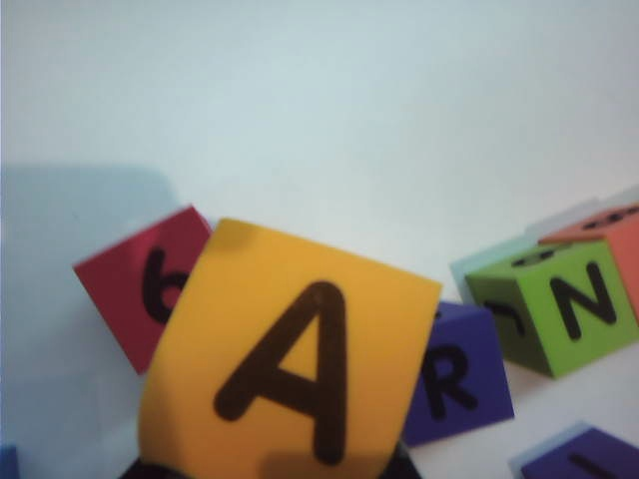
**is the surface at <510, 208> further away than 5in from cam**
yes

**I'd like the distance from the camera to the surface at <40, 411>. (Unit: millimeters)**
214mm

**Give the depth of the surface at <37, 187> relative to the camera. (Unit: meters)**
0.220m

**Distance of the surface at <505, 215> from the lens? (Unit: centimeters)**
26.0cm

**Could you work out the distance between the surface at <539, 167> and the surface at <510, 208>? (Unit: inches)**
1.2in

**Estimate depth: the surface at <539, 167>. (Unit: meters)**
0.266m

